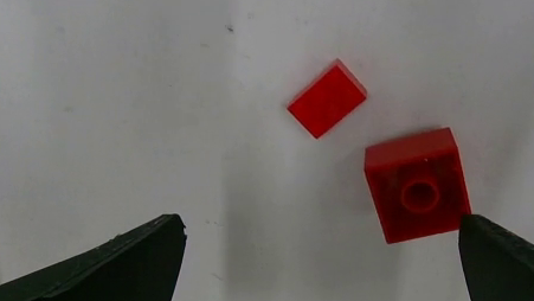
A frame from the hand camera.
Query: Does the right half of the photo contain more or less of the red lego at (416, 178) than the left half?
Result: more
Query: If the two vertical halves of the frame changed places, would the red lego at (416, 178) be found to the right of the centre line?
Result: no
